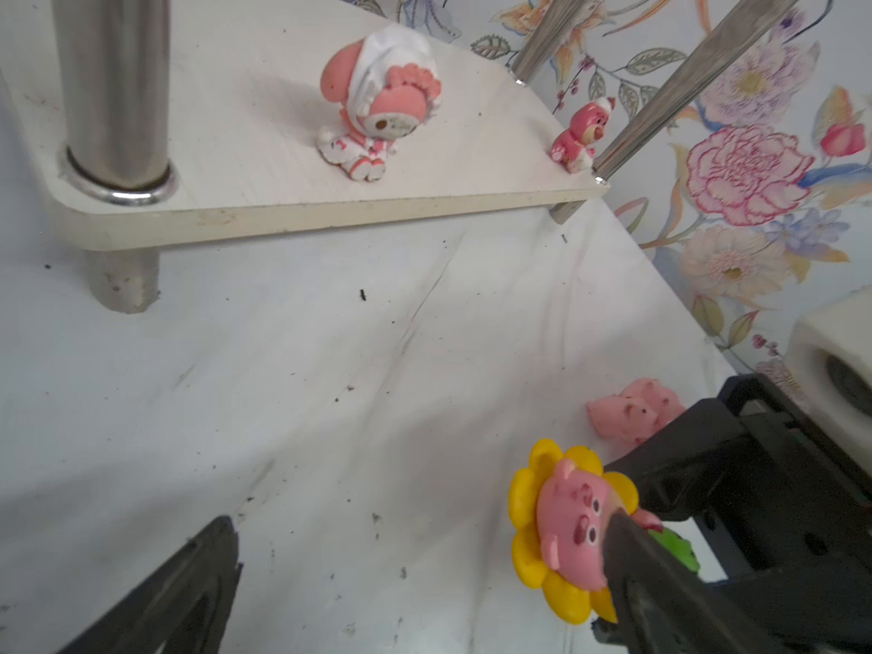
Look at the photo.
Question: How far away from the fingertips is the toy at [564, 531]?
(1) 2.9 cm (2) 13.6 cm (3) 6.3 cm
Answer: 3

